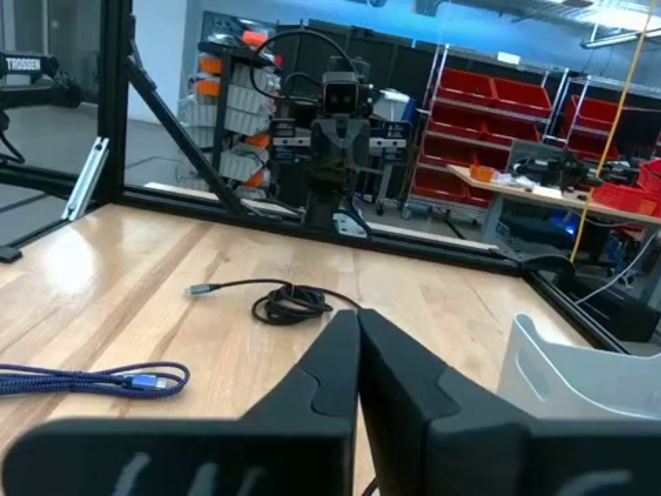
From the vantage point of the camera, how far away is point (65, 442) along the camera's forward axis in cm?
3.3

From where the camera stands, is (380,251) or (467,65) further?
(467,65)

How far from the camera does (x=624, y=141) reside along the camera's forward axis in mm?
3529

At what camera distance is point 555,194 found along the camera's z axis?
7.910ft

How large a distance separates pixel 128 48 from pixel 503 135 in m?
3.69

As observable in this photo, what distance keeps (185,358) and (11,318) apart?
0.16 metres

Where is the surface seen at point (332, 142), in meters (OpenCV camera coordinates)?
(0.002, -0.127, 0.538)

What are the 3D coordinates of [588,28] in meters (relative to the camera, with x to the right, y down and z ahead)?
(2.437, -2.078, 4.272)

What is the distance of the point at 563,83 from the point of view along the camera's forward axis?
3.81 m

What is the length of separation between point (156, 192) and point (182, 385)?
20.29 inches

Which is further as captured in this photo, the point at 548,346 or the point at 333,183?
the point at 333,183

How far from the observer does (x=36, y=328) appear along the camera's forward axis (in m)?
0.37

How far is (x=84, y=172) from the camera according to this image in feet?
2.15

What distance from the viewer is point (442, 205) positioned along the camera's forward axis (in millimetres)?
3963

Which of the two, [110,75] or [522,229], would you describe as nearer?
[110,75]

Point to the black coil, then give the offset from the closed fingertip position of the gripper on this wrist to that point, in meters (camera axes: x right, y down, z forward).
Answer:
(291, 303), offset (-0.051, 0.044, 0.394)

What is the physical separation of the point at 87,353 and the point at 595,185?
284.4 centimetres

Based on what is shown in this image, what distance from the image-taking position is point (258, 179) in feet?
10.48
